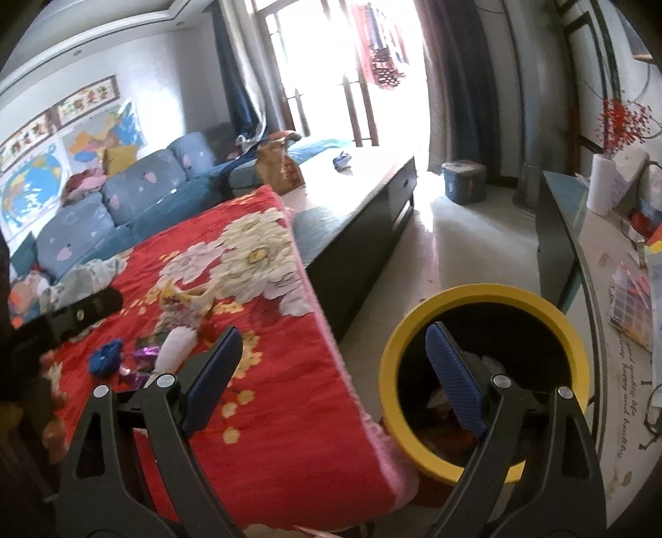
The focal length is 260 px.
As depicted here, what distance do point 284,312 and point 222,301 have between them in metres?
0.106

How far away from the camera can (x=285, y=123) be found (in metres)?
2.582

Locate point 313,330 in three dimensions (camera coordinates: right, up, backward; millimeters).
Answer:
(-18, -69, -255)

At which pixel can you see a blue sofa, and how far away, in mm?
(137, 199), 1981 mm

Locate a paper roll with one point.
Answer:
[602, 186]

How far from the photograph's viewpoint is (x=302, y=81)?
7.396 ft

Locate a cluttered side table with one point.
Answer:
(600, 290)

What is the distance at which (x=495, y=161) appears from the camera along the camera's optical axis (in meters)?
1.528

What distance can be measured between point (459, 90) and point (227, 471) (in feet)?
6.782

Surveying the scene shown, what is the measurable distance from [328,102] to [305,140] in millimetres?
590

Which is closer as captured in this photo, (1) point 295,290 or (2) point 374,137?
(1) point 295,290

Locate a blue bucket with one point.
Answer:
(464,182)

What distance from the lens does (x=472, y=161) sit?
5.135 ft

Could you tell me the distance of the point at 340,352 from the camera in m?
0.899

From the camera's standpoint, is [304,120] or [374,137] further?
[304,120]

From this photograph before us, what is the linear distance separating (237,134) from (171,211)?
1286mm

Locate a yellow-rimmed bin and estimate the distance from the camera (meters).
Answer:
(484,294), 0.313 meters

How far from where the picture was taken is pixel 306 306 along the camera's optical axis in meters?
0.286

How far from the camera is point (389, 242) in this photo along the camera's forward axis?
1.219 metres

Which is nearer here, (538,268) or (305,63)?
(538,268)

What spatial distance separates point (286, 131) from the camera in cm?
246.1

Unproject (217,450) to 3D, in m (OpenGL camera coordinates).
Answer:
(-0.098, -0.161, -0.159)

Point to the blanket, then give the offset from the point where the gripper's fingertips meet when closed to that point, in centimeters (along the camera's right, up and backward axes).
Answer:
(269, 373), offset (-6.0, -6.8, -9.3)
